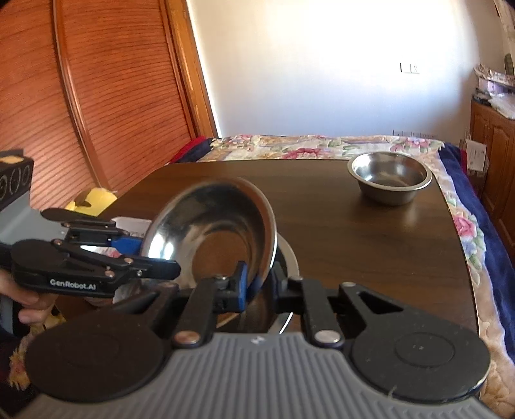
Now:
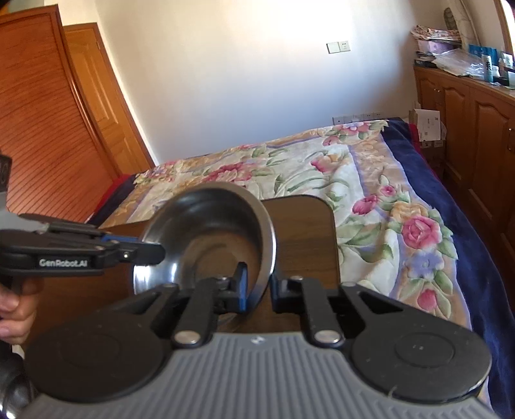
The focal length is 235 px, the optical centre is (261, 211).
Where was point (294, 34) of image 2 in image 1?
[373, 48]
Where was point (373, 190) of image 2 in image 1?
hidden
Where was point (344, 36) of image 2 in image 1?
[416, 60]
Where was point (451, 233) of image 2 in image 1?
[483, 234]
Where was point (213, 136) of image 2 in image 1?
[282, 122]
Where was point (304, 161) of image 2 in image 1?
hidden
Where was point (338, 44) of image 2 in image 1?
[410, 66]
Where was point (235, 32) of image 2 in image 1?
[320, 33]
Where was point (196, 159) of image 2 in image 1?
[273, 137]
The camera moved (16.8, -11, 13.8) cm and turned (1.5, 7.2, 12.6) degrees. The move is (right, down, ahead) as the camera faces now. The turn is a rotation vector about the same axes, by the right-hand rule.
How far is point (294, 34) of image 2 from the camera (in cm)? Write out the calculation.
Match in image 1: (373, 48)
Lens distortion: too large to triangulate
Estimated depth ≈ 128.9 cm
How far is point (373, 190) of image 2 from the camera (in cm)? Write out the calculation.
Match in image 1: hidden, so can't triangulate
Estimated depth ≈ 61.7 cm
